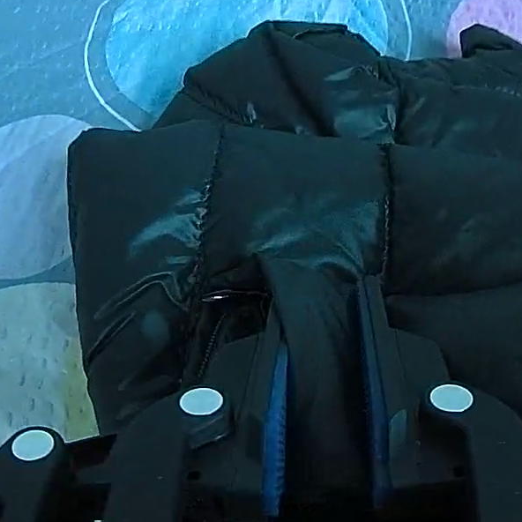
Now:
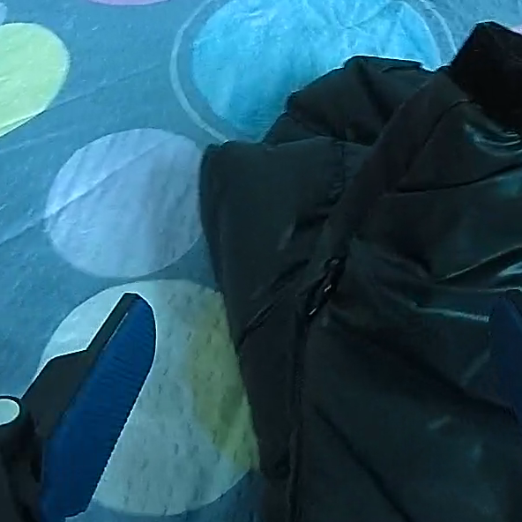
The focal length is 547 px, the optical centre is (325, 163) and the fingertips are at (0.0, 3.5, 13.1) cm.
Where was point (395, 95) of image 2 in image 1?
[305, 65]
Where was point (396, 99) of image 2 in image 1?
[305, 69]
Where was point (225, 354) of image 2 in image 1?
[82, 371]
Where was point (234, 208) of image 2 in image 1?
[91, 206]
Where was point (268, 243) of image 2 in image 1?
[122, 246]
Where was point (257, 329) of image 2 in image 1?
[106, 347]
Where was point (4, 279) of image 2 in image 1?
out of view
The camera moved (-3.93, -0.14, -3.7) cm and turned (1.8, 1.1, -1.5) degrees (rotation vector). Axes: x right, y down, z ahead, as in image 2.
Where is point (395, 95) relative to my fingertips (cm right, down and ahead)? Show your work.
In image 1: (305, 65)
Lens distortion: small
With the camera's turn undone = (305, 65) rotated by (-1.8, -1.1, 1.5) degrees = (297, 82)
Parallax in x = 297 - 395 = -98 px
Pixels from centre = 297 - 325 = -28 px
Depth = (focal length * move right - pixels from centre * move ahead) / parallax = (547 * (-3.93) - (-28) * (-3.7)) / (-98) = (-2149.71 - 103.6) / (-98) = -2253.31 / (-98) = 23.0 cm
Right of the camera = (x - centre x) * depth / focal length = (395 - 325) * 23.0 / 547 = 2.9 cm
Down from the camera = (y - centre y) * depth / focal length = (95 - 163) * 23.0 / 547 = -2.9 cm
From the fingertips = (right, down, depth) - fingertips = (2.9, -2.9, 23.0) - (0.0, 3.5, 13.1) = (2.9, -6.4, 9.9) cm
Is that point where the fingertips would close? no
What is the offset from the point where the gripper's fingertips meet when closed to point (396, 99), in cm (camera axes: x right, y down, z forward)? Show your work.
In image 1: (305, 69)
Lens distortion: small
With the camera's turn undone = (305, 69) rotated by (-1.8, -1.1, 1.5) degrees = (297, 86)
Parallax in x = 297 - 396 = -99 px
Pixels from centre = 297 - 325 = -28 px
Depth = (focal length * move right - pixels from centre * move ahead) / parallax = (547 * (-3.93) - (-28) * (-3.7)) / (-99) = (-2149.71 - 103.6) / (-99) = -2253.31 / (-99) = 22.8 cm
Right of the camera = (x - centre x) * depth / focal length = (396 - 325) * 22.8 / 547 = 3.0 cm
Down from the camera = (y - centre y) * depth / focal length = (99 - 163) * 22.8 / 547 = -2.7 cm
From the fingertips = (right, down, depth) - fingertips = (3.0, -2.7, 22.8) - (0.0, 3.5, 13.1) = (3.0, -6.2, 9.7) cm
Is that point where the fingertips would close? no
